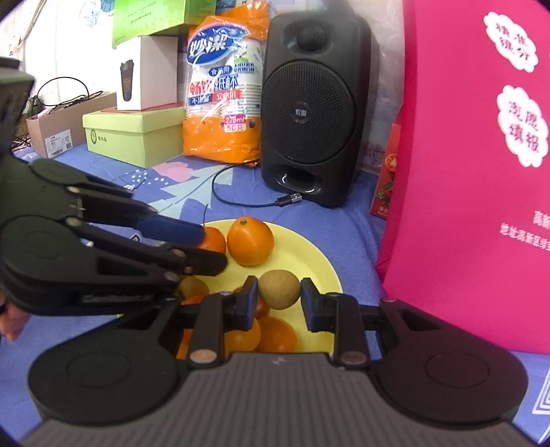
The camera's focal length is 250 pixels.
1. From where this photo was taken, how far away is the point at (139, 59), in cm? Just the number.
34.5
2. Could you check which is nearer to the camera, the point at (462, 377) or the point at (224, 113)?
point at (462, 377)
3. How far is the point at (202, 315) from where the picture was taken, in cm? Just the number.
7.7
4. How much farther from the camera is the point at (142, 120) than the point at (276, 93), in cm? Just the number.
6.8
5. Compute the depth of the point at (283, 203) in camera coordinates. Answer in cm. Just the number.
30.5
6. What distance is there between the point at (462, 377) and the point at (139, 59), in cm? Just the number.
53.7
